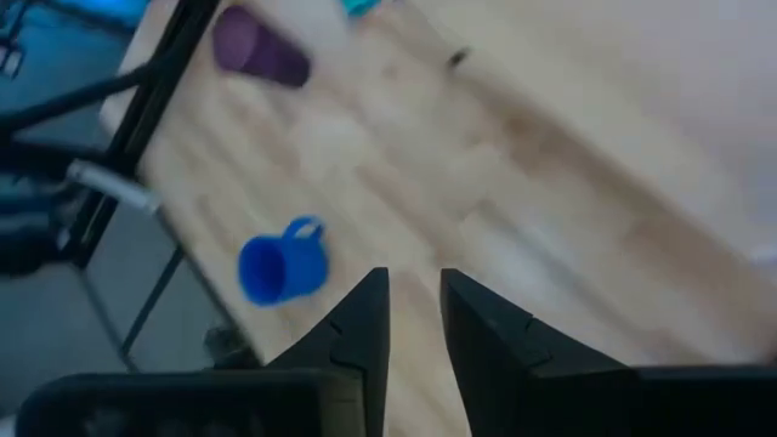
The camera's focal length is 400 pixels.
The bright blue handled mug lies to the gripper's left.
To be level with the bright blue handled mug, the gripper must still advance 34.2 cm.
